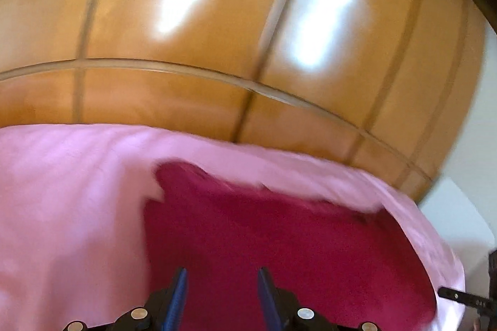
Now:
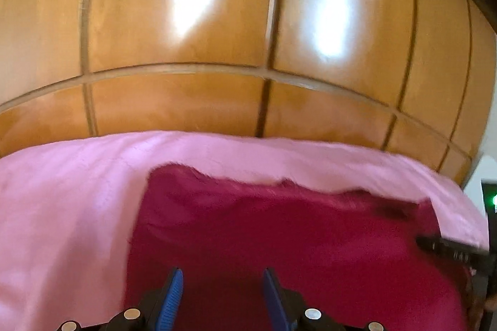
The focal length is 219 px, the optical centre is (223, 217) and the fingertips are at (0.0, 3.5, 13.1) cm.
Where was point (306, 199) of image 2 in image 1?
[288, 202]
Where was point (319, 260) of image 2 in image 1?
[301, 261]
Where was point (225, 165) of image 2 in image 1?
[210, 167]
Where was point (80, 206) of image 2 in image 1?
[75, 194]
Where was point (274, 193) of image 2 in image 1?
[260, 195]
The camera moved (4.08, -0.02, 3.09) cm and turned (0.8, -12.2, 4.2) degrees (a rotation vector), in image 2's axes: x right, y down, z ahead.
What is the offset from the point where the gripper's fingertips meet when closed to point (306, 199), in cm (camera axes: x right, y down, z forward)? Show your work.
In image 1: (288, 202)
Lens distortion: too large to triangulate
Depth by eye ≈ 20.8 cm
Right of the camera ≈ 8.4 cm
Down from the camera ≈ -1.9 cm
Offset = (right, down, depth) - fingertips = (8.4, -1.9, 20.8) - (0.0, 3.5, 13.1) = (8.4, -5.4, 7.7) cm
Between the fingers? no
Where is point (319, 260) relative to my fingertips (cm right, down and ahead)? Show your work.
In image 1: (301, 261)
Lens distortion: too large to triangulate
Depth by eye ≈ 16.6 cm
Right of the camera ≈ 7.9 cm
Down from the camera ≈ 3.6 cm
Offset = (right, down, depth) - fingertips = (7.9, 3.6, 16.6) - (0.0, 3.5, 13.1) = (7.9, 0.1, 3.5) cm
Between the fingers? no
